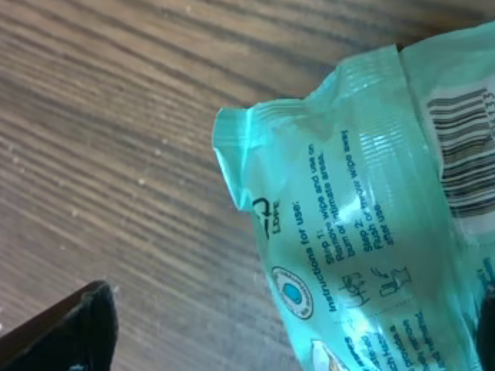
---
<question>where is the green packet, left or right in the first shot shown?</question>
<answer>Right</answer>
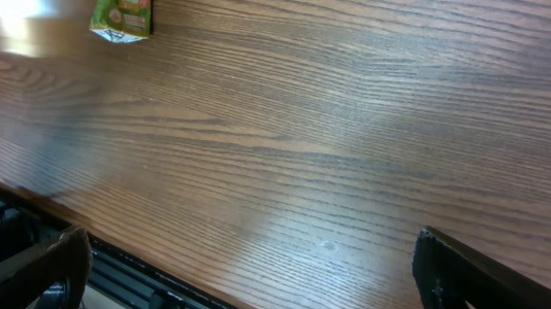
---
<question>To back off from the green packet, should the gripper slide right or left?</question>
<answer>Right</answer>
